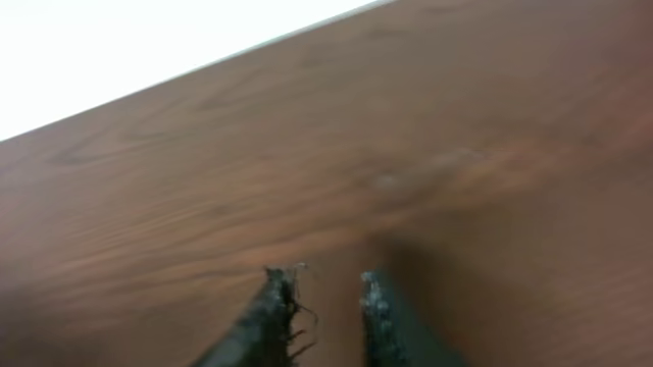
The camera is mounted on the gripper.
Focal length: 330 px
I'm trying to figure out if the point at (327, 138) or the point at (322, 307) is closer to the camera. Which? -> the point at (322, 307)
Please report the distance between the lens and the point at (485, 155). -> 0.254 metres
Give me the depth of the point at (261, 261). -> 0.248 metres
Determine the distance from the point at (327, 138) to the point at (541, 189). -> 0.178 metres
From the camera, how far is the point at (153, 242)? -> 0.291 metres
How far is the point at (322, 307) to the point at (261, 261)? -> 0.062 metres
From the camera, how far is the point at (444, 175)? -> 0.253 metres
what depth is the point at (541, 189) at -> 0.224 metres
